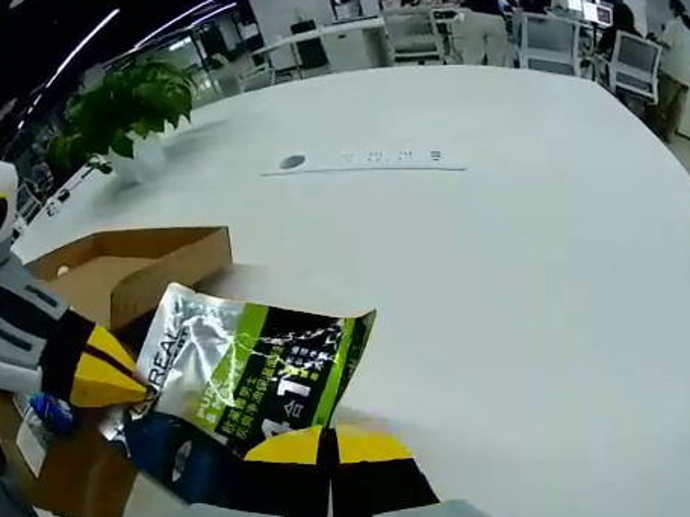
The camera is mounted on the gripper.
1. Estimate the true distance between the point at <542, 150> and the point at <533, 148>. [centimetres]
They're about 1.4 cm apart.
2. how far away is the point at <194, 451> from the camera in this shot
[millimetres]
It's about 132 mm away.
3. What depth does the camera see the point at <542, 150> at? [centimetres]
The depth is 37.3 cm.
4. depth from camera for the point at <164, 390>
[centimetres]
I'd say 15.6 cm.
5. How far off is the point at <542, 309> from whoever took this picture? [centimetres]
Somewhere near 21.8 cm.
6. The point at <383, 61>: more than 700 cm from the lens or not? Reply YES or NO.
NO
